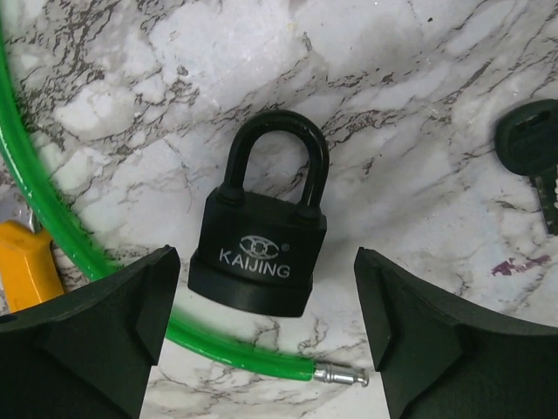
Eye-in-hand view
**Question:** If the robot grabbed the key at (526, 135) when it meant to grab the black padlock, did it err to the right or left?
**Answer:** Right.

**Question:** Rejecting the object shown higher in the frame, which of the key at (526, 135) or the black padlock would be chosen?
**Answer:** The black padlock.

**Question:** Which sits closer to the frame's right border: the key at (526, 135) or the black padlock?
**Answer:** The key.

